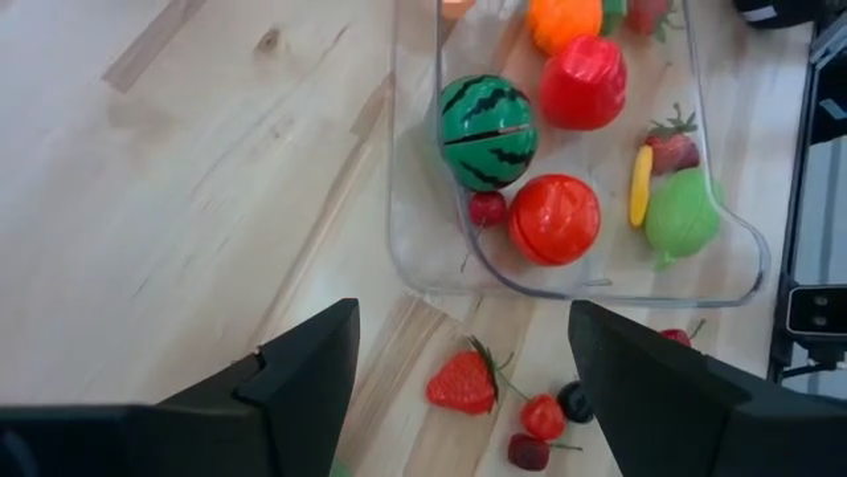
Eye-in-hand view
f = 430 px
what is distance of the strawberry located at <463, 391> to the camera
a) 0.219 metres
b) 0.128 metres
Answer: a
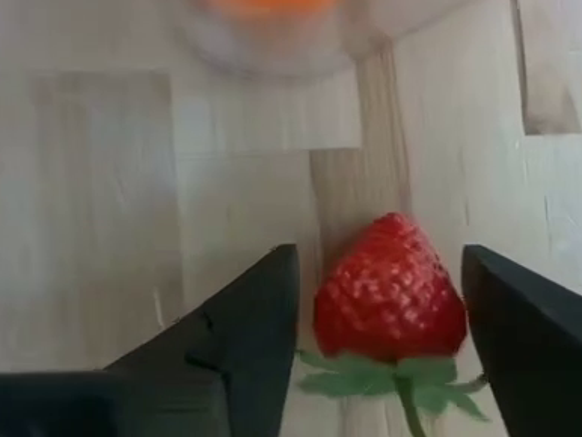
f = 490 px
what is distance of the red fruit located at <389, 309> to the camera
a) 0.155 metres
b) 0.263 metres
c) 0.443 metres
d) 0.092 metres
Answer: d
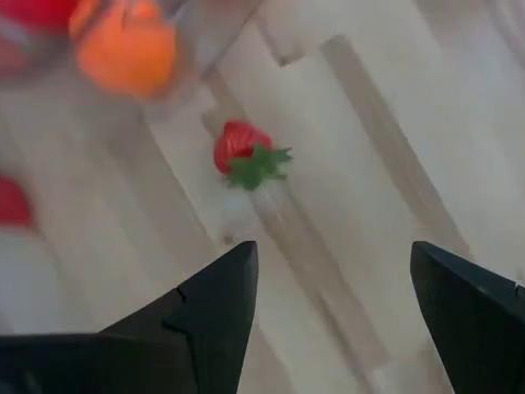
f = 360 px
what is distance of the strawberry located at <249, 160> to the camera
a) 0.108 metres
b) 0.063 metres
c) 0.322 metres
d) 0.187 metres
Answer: d
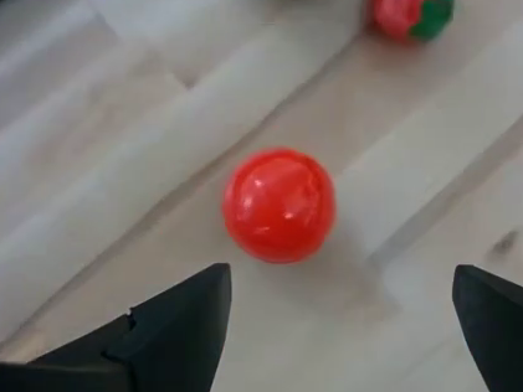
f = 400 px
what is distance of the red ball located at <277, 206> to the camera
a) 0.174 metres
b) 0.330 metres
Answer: a
